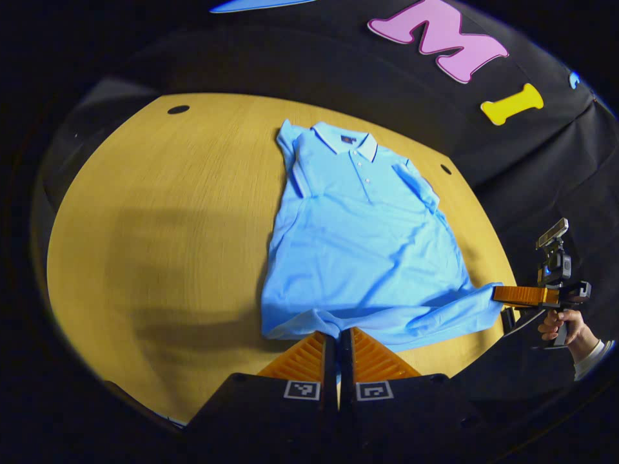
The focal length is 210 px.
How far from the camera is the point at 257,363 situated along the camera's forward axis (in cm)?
15.3

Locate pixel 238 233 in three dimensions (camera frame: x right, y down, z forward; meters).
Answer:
(-0.080, 0.002, 0.225)

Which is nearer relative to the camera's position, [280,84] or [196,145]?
[196,145]

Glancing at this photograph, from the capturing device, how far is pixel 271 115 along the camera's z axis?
413 millimetres

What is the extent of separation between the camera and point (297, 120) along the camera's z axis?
1.413 feet

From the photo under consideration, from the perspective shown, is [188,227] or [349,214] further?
[349,214]

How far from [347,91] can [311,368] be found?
62.2 cm

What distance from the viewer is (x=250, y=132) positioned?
0.351 meters

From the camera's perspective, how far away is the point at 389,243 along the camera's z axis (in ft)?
0.954

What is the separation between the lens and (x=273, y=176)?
0.295 meters

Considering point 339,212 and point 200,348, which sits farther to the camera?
point 339,212

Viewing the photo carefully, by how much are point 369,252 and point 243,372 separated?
0.223 metres

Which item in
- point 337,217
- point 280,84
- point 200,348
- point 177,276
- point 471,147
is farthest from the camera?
point 471,147

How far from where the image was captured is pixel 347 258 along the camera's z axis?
0.821 feet

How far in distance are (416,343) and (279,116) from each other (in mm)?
550

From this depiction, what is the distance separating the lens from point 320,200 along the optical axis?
29.1 cm

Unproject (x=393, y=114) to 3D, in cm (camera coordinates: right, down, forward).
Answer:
(23.6, -41.7, 50.8)

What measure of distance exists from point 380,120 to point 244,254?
2.009 ft

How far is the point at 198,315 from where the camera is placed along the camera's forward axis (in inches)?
6.35

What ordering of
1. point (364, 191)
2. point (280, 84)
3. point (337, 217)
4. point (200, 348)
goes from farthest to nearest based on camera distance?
1. point (280, 84)
2. point (364, 191)
3. point (337, 217)
4. point (200, 348)

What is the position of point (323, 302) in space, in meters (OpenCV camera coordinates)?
(0.012, 0.084, 0.209)

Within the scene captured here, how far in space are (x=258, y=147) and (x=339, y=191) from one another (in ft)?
0.543

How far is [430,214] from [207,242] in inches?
15.75
